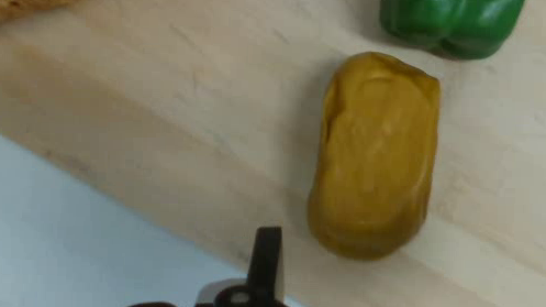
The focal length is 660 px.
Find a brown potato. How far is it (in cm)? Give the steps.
Pixel: (375, 154)
Edges: (360, 258), (391, 56)
Apparent size = √((391 − 360)² + (258 − 56)²) = 204 px
Real size ≈ 9.1 cm
Depth = focal length × real size ÷ apparent size = 660 × 9.1 ÷ 204 = 29.4 cm
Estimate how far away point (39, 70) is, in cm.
32.4
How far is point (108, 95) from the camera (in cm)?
32.3
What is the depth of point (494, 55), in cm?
33.2
